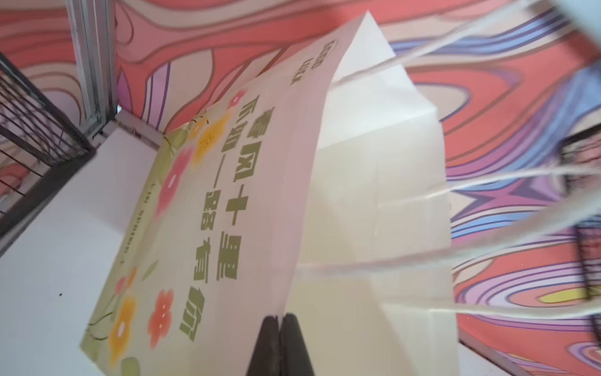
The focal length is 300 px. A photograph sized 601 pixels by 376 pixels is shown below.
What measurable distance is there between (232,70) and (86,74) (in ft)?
0.72

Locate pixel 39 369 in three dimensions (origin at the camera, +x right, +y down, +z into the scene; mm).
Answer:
(-293, 190, 318)

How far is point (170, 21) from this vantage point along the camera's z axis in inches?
12.73

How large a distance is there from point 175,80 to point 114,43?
91 millimetres

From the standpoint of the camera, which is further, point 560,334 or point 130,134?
point 560,334

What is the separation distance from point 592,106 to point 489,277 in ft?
1.08

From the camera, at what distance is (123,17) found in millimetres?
335

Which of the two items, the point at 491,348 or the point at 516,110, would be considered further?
the point at 491,348

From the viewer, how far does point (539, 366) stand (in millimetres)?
709

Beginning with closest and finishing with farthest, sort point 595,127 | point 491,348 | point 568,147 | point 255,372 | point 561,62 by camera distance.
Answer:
point 255,372
point 561,62
point 595,127
point 568,147
point 491,348

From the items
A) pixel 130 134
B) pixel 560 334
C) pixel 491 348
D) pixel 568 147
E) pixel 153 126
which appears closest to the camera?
pixel 568 147

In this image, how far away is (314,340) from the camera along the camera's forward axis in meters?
0.19

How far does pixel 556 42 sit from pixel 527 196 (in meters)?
0.19

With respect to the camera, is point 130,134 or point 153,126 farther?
point 153,126

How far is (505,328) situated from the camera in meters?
0.64

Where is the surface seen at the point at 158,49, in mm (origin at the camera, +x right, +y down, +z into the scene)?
(-186, -169, 359)

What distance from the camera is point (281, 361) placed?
78mm

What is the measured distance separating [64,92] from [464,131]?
1.649ft

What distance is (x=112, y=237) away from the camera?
39.3 cm

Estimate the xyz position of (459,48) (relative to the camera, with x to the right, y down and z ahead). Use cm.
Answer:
(13.7, -11.5, 26.7)

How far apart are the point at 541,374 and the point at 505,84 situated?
731 mm

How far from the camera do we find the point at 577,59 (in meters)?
0.25

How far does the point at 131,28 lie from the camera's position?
13.55 inches
